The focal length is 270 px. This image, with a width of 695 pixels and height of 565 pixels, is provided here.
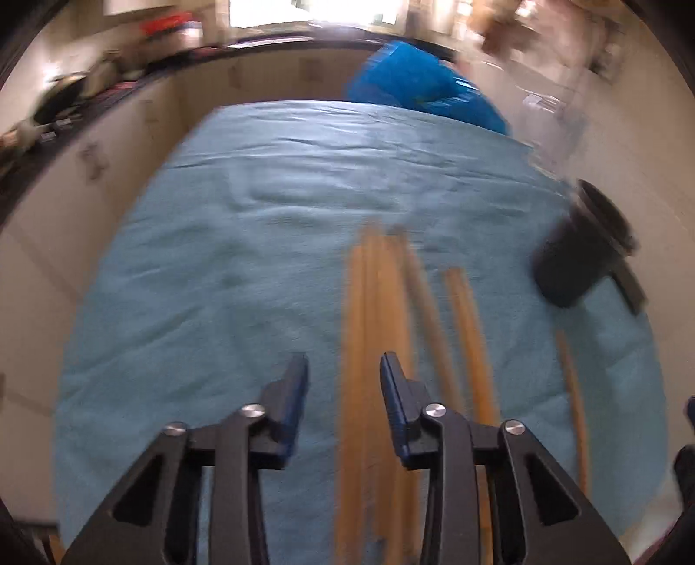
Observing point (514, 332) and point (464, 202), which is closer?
point (514, 332)

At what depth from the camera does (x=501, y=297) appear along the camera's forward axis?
192 mm

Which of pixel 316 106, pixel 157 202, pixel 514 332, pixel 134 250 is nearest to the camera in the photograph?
pixel 514 332

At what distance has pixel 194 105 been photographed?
1032 millimetres

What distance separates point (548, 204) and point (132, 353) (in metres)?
0.489

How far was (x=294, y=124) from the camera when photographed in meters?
0.332

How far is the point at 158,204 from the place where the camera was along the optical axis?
0.756 feet

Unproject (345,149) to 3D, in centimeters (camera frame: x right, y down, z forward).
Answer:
(0.0, -17.3, 29.4)

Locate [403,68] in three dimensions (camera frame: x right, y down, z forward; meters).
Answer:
(0.154, -0.590, 0.513)

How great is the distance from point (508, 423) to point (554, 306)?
0.623 ft

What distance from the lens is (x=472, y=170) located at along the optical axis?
293 millimetres

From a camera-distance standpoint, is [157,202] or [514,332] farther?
[157,202]

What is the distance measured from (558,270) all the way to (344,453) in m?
0.221

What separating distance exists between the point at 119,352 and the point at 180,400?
0.071 meters

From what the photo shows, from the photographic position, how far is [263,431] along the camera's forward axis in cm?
7.2

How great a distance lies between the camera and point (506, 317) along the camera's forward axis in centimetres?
18.2

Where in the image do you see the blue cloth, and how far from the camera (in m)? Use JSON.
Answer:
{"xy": [217, 261], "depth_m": 0.194}

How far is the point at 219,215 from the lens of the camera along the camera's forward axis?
22.1 centimetres
